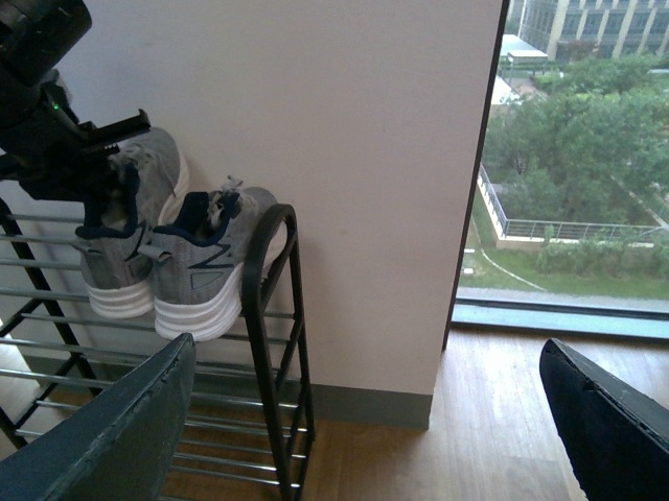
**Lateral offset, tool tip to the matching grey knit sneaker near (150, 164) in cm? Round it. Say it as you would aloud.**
twenty centimetres to the left

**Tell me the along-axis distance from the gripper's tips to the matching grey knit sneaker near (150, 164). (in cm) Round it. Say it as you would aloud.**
thirty-four centimetres

